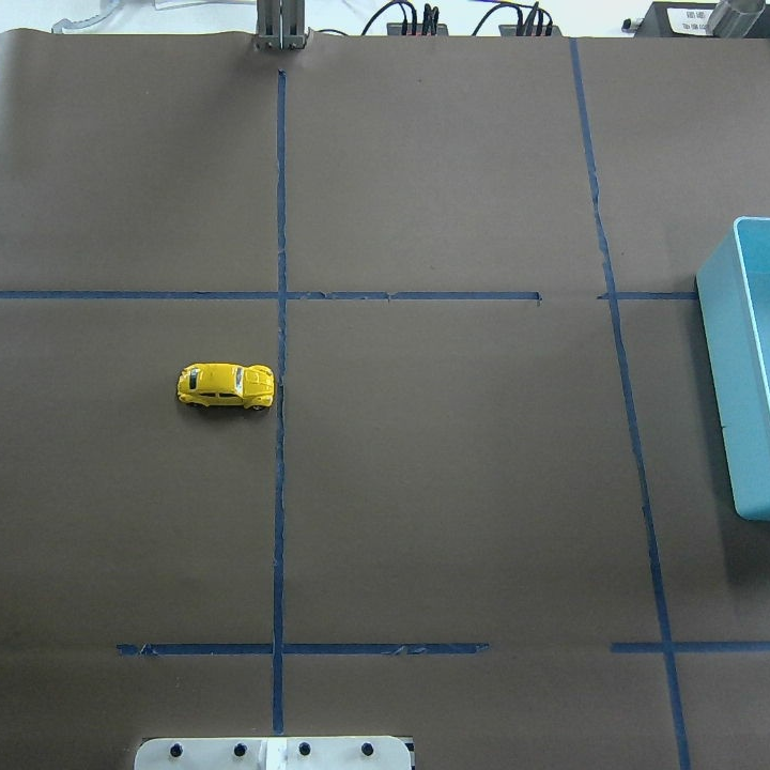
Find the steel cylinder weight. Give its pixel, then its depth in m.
(729, 18), 1.076 m
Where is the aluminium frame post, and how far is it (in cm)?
(280, 25), 99.1 cm
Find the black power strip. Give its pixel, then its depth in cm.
(393, 19), 118.3 cm
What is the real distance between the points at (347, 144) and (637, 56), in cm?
43.1
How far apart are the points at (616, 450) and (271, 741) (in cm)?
47.8
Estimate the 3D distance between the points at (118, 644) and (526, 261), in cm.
64.2
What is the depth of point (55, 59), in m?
1.025
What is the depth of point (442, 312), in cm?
89.5
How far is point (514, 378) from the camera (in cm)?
86.5
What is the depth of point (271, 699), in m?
0.739
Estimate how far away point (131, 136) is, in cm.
98.3
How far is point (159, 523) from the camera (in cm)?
80.1
